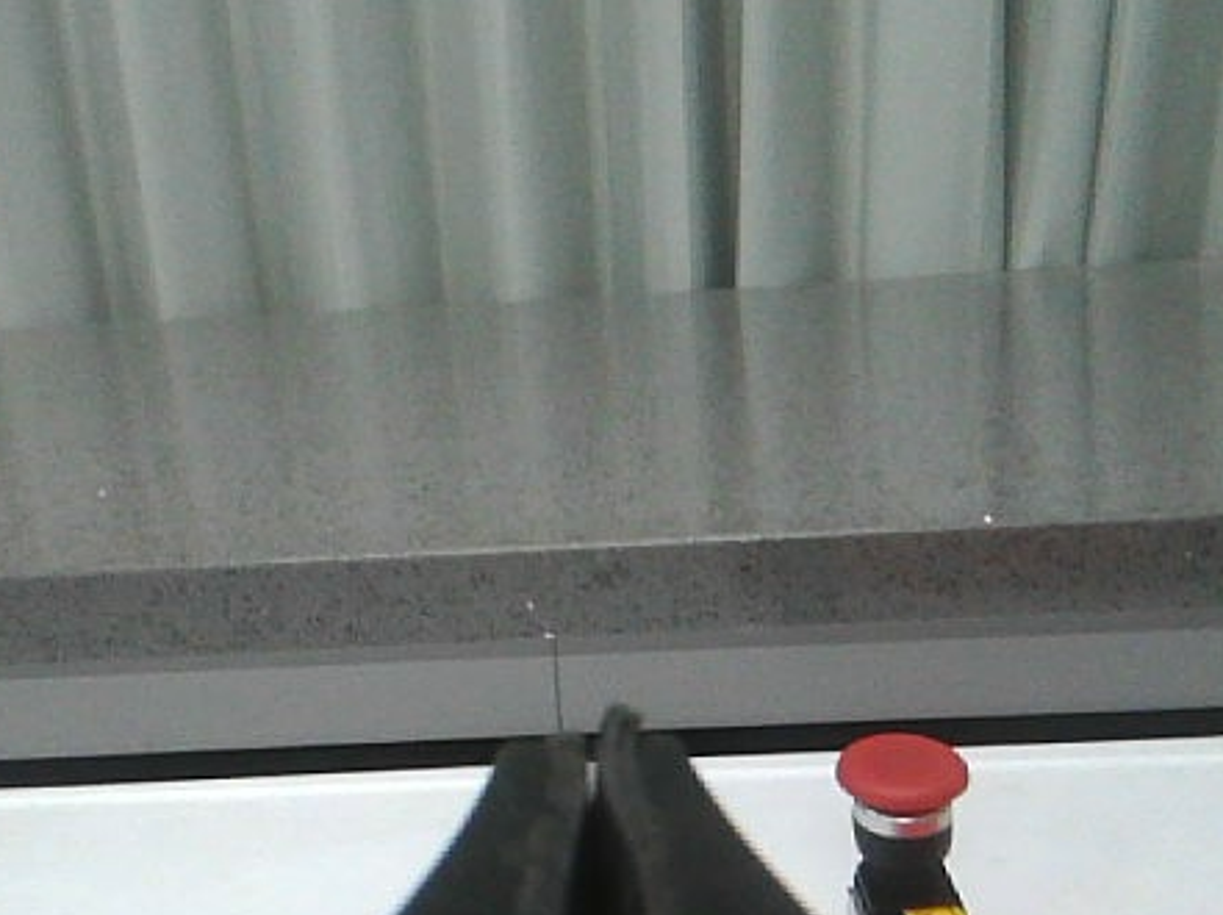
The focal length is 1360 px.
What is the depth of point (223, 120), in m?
1.097
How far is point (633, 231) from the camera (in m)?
1.132
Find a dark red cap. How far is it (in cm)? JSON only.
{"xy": [902, 774], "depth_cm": 39.9}
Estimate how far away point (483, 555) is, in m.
0.542
